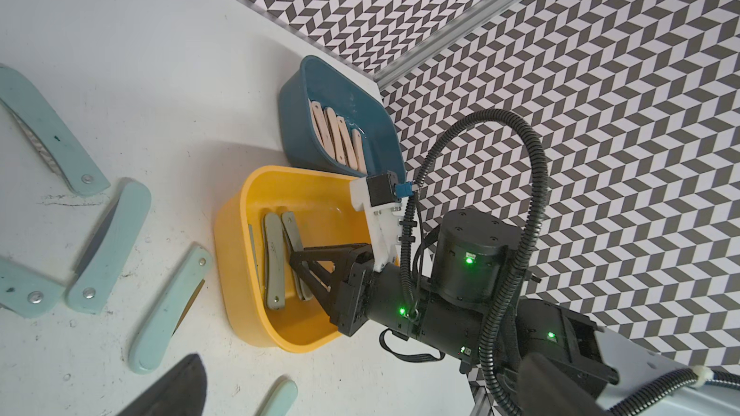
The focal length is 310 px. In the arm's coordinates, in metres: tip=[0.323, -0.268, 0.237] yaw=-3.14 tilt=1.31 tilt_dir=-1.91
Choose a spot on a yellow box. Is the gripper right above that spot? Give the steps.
Yellow box: pixel (338, 225)
Spot straight below the gripper: (81, 412)
Offset right in the picture ~ 0.228 m
Offset up in the picture ~ 0.233 m
Picture right, in the arm's axes = (cos(yaw), sin(yaw)) = (cos(-3.14), sin(-3.14)) = (-1.000, -0.002)
Picture up, in the arm's axes = (-sin(yaw), cos(yaw)) = (0.002, -1.000)
Move = offset right * picture right + offset up * picture up = 0.228 * (-1.000, -0.002) + 0.233 * (0.002, -1.000) = (-0.228, -0.233) m
Goal = tip + move = (0.323, -0.268) + (-0.228, -0.233) = (0.095, -0.501) m
Length of the move = sqrt((-0.228)**2 + (-0.233)**2) = 0.326 m
Lined up (within 0.02 m)? 0.326 >= 0.02, so no
